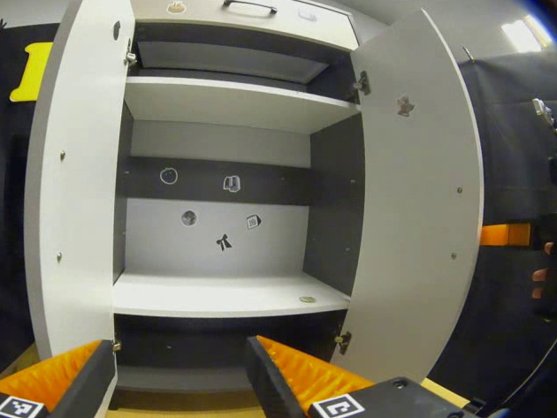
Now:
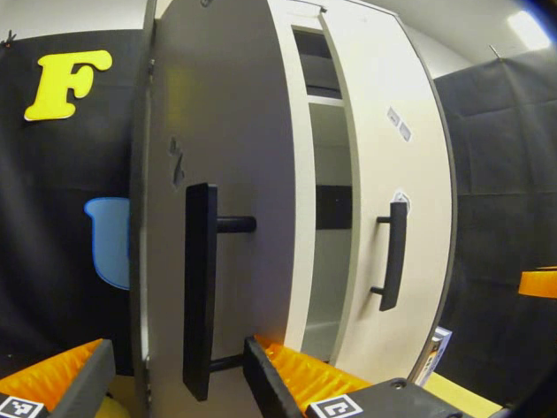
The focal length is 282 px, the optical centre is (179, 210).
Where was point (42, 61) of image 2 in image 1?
[29, 48]
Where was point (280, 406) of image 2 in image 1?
on the gripper
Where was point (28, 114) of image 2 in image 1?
[13, 96]
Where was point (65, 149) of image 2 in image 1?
hidden
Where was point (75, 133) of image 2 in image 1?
hidden
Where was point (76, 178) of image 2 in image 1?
hidden
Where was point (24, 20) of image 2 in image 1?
[15, 9]
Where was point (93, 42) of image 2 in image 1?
hidden
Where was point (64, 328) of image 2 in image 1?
hidden
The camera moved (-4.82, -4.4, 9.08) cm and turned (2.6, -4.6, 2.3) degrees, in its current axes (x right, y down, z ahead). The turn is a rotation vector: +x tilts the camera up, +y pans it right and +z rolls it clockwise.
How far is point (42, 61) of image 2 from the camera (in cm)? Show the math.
Same point in image 1: (29, 48)
Lens distortion: too large to triangulate
Estimated depth: about 83.0 cm
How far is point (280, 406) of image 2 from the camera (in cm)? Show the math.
Same point in image 1: it moves with the camera, so can't triangulate
Estimated depth: about 7.4 cm
